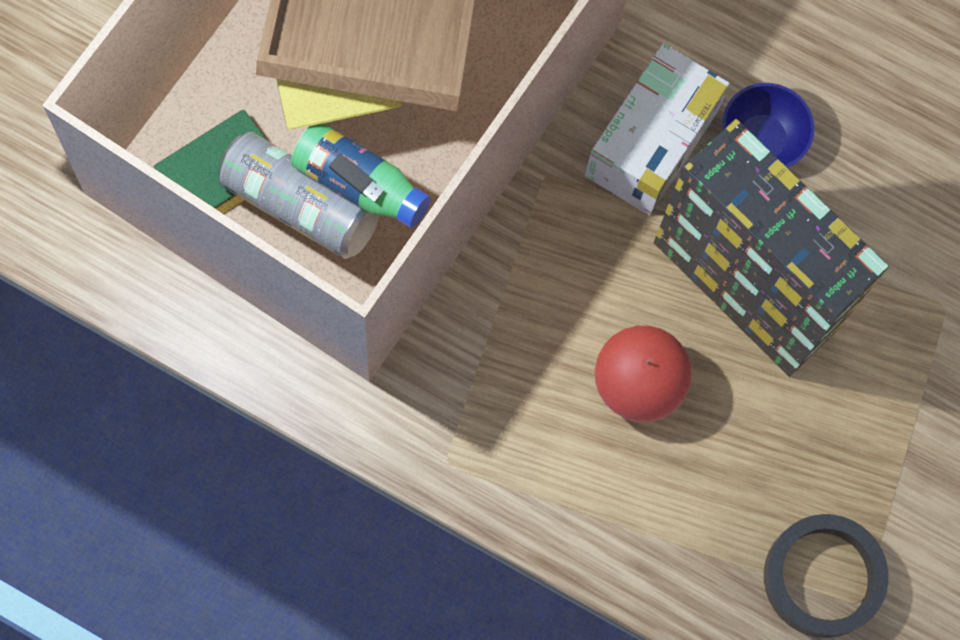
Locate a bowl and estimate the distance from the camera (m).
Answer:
[774, 119], 1.859 m

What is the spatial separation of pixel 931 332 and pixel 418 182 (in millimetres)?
465

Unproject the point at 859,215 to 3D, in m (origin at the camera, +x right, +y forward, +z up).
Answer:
(0.334, 1.843, 0.092)

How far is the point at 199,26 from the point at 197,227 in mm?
240

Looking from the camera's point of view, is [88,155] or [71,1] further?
[71,1]

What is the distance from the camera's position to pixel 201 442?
2381 mm

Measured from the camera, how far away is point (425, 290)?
177.1 cm

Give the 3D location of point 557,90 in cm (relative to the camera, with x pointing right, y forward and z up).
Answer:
(6.6, 177.8, 19.5)

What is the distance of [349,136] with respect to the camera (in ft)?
6.043

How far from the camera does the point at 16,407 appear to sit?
2.383 m

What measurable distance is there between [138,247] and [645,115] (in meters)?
0.452

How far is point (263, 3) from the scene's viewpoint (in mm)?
1871

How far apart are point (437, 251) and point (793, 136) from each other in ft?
1.182

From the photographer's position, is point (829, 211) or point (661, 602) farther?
point (661, 602)

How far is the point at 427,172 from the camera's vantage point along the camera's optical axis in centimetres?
183.6

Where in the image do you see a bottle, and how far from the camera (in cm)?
(382, 173), 169.0 cm

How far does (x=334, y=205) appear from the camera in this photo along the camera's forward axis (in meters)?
1.720

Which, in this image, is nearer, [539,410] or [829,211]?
[829,211]

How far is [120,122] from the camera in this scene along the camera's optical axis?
177.6cm
